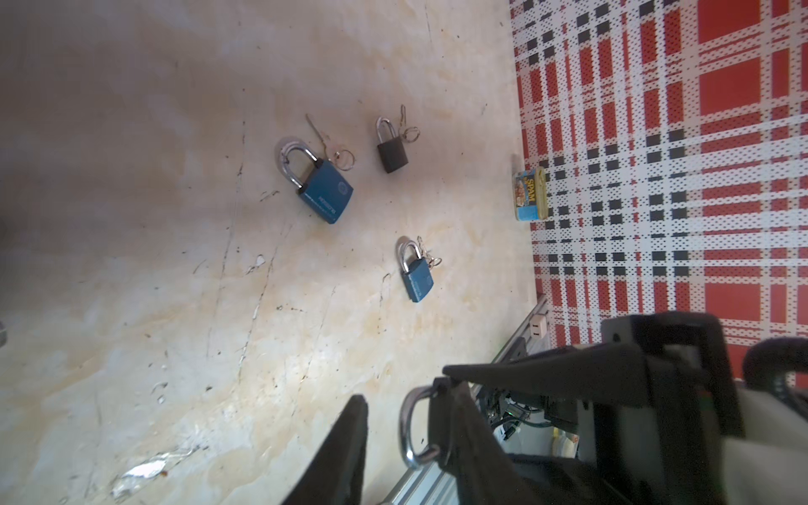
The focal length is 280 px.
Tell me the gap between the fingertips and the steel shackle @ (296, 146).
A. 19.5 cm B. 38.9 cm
A

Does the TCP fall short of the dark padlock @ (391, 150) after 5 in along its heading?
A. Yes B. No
A

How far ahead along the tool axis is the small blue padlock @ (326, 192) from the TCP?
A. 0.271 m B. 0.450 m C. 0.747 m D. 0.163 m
D

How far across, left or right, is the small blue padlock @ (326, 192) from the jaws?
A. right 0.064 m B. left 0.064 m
B

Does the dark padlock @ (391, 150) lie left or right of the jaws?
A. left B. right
A

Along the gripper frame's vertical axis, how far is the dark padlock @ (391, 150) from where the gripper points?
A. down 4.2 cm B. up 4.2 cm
B

